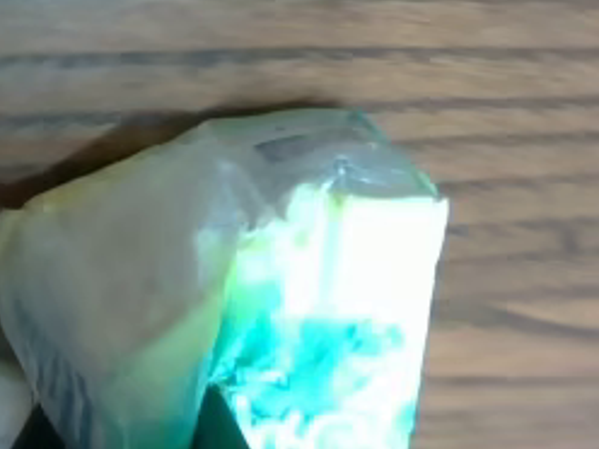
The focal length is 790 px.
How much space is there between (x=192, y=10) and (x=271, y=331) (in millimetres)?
39

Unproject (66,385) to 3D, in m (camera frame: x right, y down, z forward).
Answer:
(-0.023, 0.016, 0.077)

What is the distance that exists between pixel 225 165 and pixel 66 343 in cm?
2.7

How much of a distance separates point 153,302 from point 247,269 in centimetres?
1.5

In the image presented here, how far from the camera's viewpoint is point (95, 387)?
0.074 meters

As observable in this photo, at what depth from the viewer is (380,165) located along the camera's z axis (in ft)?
0.334

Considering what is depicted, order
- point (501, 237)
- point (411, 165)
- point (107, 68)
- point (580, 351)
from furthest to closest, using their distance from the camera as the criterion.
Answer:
1. point (580, 351)
2. point (501, 237)
3. point (411, 165)
4. point (107, 68)

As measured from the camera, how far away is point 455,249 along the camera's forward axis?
12.7 centimetres

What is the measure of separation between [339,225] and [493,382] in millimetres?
67

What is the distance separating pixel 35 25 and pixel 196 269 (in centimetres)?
3.0

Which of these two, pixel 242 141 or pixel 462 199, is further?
pixel 462 199

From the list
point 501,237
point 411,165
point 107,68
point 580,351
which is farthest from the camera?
point 580,351

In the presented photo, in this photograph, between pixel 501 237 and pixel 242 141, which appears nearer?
pixel 242 141

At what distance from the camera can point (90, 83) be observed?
3.25 inches

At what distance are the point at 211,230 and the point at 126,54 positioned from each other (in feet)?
0.070

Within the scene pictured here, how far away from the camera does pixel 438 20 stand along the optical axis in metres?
0.103

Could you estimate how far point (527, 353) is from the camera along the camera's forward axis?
151mm

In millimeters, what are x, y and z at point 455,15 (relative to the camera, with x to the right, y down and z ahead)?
(19, -27, 104)

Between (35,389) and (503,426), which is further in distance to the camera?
(503,426)

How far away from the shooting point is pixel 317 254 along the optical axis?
96mm

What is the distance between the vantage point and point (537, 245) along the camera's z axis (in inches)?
5.38

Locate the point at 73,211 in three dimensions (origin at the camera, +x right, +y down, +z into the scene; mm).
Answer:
(-24, -1, 83)

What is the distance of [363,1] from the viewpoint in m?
0.096
